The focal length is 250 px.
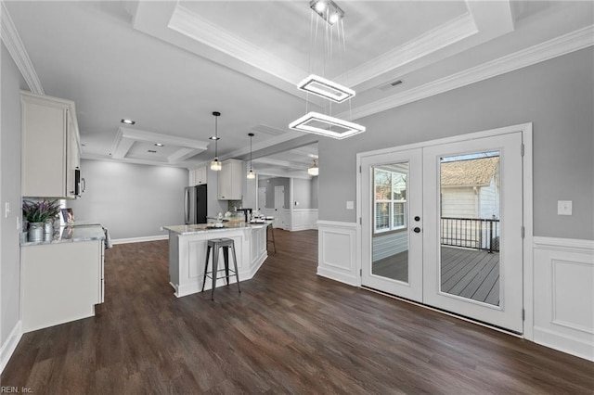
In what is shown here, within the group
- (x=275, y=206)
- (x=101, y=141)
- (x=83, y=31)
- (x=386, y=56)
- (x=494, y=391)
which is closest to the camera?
(x=494, y=391)

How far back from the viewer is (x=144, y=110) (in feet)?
12.6

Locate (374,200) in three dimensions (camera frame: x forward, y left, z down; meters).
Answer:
(3.58, -1.10, 0.05)

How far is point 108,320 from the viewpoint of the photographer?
8.86 feet

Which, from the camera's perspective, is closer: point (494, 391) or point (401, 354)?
point (494, 391)

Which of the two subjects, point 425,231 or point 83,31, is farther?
point 425,231

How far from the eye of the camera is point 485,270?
2.67 m

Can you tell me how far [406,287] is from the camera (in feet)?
10.5

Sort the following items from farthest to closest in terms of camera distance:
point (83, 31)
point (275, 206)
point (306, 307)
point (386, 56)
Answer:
point (275, 206) > point (306, 307) > point (386, 56) > point (83, 31)

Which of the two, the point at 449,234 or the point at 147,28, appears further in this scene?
the point at 449,234

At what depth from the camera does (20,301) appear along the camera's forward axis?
7.88 ft

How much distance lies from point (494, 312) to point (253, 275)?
3203mm

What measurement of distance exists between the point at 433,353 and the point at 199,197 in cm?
650

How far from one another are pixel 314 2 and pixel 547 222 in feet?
8.94

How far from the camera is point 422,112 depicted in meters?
3.07

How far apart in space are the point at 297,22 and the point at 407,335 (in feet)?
9.84

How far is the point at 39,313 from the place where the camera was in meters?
2.50

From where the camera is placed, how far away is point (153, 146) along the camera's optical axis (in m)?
6.00

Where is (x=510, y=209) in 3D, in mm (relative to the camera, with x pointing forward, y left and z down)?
(2461, -2088, 114)

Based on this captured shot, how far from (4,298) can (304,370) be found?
250 centimetres

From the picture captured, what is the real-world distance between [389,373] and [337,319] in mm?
873

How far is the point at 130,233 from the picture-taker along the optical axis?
7441 millimetres

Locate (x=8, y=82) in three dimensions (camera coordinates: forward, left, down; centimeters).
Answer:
(211, 243, -96)
